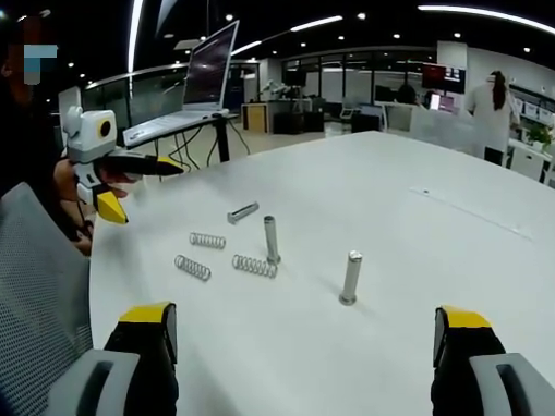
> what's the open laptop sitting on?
It's on a small dark stand beside the white table.
> Estimate the distance that separates the spot at (265, 354) and the spot at (201, 83). Use mm. Answer in JSON.
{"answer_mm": 692}
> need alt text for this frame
Metal springs and pins laid out on a white table in an office, with gripper fingers in the foreground.
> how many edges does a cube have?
A cube has 12 edges.
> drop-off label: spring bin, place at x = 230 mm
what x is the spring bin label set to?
230 mm
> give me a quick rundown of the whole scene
A white table in an open office holds three loose springs and three metal pins, two of them standing upright. Black and yellow gripper fingers show at the bottom edge, and a similar gripper is at the left near a seated person. Behind the table there's an open laptop on a stand, office furniture and someone in a light coat.
> Next, the distance between the spot at (170, 169) and the point @ (206, 74). Use mm. Answer in JSON.
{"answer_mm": 391}
